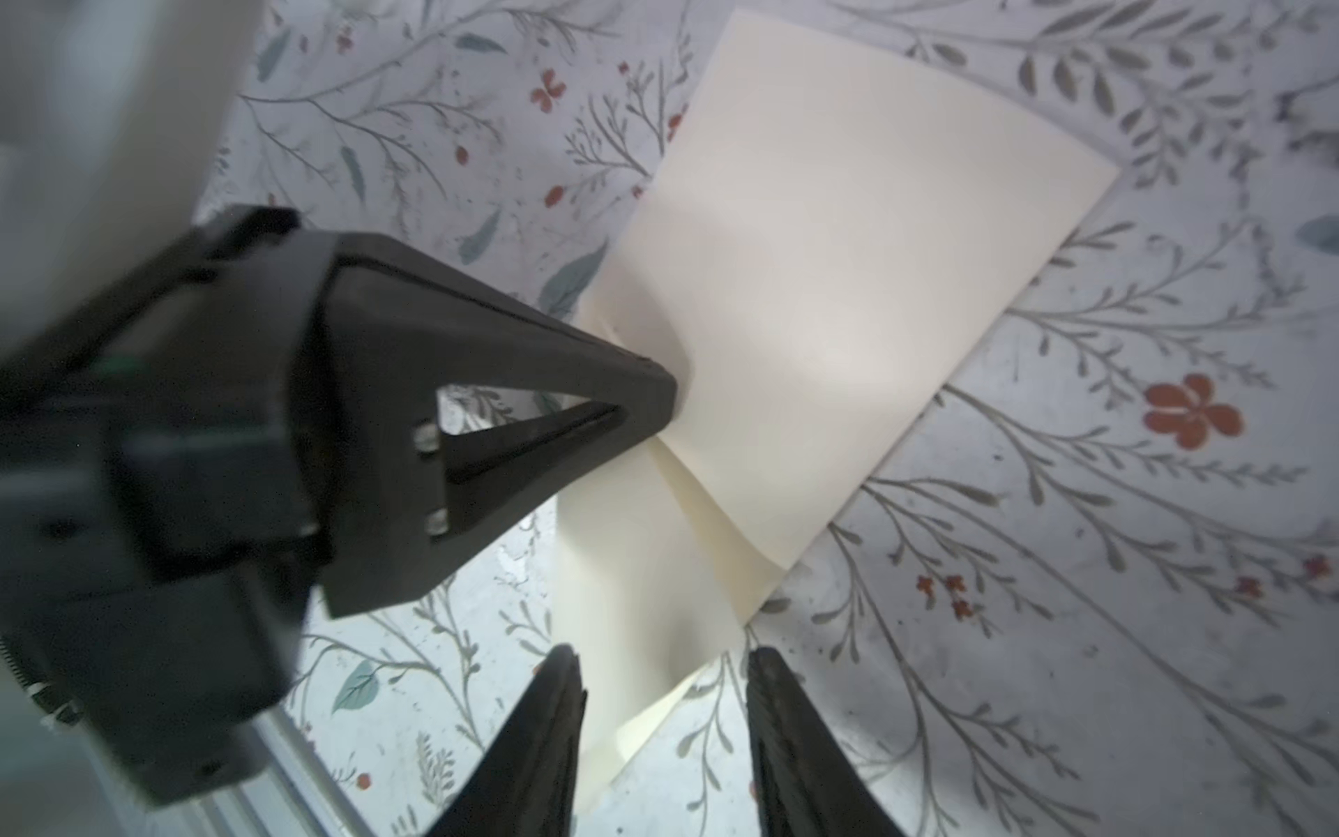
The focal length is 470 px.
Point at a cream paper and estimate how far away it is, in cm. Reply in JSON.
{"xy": [858, 204], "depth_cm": 12.0}
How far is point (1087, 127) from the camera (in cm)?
10.2
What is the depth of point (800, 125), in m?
0.13
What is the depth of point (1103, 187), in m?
0.10
